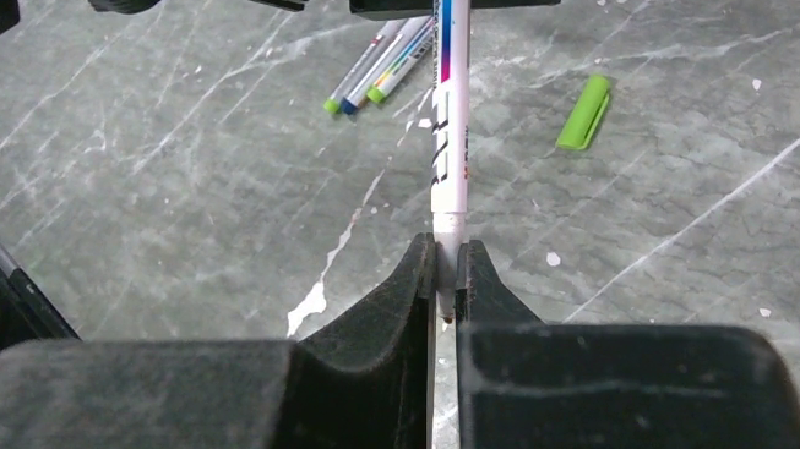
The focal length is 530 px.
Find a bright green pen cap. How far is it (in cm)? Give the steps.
Location: (589, 108)
Opposite edges: (569, 148), (605, 77)
Span in the image = √((605 − 569)² + (148 − 77)²) = 80 px
Real span ≈ 4.2 cm
Depth = focal length × real span / span in the image = 530 × 4.2 / 80 = 27.8 cm
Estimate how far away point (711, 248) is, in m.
0.247
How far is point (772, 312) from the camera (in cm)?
23.3
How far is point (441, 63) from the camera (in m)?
0.147
